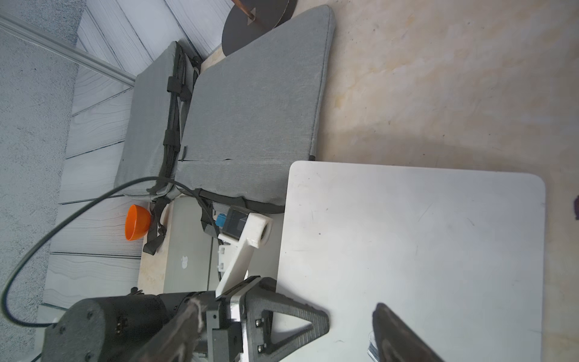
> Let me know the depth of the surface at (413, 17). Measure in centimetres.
24.8 centimetres
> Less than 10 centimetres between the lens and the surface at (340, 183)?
No
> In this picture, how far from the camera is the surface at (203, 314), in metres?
0.191 metres
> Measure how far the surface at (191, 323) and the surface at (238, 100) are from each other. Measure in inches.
14.7 inches
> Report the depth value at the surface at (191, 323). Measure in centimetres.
8.6 centimetres
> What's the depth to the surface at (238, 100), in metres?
0.389 metres
